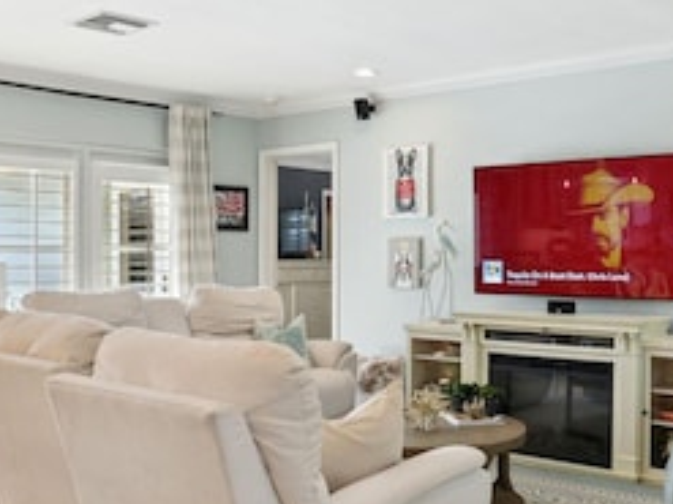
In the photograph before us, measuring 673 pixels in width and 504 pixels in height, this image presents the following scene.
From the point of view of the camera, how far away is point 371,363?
565cm

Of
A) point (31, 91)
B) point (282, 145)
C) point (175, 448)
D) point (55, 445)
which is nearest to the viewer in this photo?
point (175, 448)

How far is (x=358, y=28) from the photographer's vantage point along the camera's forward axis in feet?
15.8

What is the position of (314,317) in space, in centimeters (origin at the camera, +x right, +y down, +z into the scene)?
(-20, 63, 844)

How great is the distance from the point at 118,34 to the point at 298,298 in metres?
3.71

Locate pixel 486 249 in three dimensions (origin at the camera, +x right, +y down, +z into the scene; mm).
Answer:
(994, -13, 5827)

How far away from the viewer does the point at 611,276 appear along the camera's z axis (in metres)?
5.24

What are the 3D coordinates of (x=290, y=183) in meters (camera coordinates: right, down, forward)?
(-0.43, -0.63, 8.42)

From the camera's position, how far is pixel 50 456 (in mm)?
2550

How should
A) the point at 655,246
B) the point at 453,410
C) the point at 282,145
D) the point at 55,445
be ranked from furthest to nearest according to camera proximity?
the point at 282,145 > the point at 655,246 > the point at 453,410 > the point at 55,445

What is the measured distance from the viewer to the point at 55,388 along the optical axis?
7.65 feet

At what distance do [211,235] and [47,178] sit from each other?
4.26 feet

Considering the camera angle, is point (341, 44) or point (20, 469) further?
point (341, 44)

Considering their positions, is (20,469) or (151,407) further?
(20,469)

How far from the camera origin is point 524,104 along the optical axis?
579 cm

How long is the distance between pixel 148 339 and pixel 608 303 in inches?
147

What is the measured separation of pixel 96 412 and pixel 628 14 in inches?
137

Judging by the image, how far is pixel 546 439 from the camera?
5.14 metres

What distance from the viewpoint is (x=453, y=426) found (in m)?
3.88

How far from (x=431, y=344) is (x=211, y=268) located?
6.40 ft

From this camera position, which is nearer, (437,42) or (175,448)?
(175,448)

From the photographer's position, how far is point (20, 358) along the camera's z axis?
264 centimetres

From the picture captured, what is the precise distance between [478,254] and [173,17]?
251cm
